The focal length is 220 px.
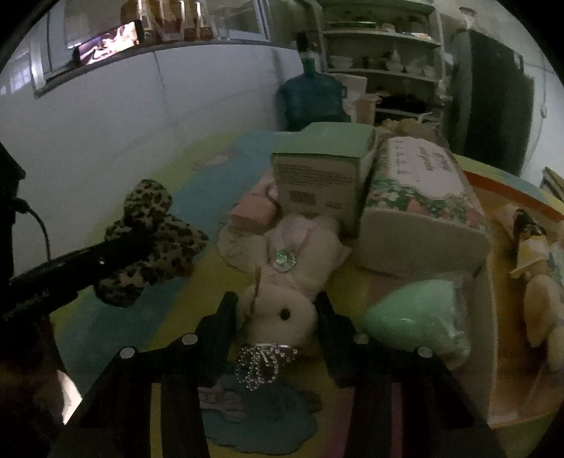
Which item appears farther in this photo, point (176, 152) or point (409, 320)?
point (176, 152)

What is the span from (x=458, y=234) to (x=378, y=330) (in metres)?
0.065

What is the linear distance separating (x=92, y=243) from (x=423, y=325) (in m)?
0.379

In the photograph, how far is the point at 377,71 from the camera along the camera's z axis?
1168 mm

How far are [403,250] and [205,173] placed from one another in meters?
0.284

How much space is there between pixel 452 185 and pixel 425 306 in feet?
0.261

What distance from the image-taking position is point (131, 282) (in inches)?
4.16

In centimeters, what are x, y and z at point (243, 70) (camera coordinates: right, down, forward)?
(-10.9, -53.3, 52.1)

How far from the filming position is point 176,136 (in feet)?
1.262

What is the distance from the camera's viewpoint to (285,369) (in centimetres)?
10.3

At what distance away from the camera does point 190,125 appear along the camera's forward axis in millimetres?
413

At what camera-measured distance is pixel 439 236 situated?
90mm

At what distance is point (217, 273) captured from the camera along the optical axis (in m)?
0.161

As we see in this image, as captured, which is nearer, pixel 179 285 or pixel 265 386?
pixel 265 386

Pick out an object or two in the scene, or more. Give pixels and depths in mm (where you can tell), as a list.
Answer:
- green box [320,175]: 138 mm
- doll [535,267]
- pink packet [254,208]: 180 mm
- beaded chain [261,363]
- floral tissue pack [419,197]: 97 mm

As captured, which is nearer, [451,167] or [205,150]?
[451,167]

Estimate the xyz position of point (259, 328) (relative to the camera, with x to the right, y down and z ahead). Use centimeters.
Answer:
(-0.8, 4.0, 9.2)

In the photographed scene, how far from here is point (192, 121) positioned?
16.39 inches
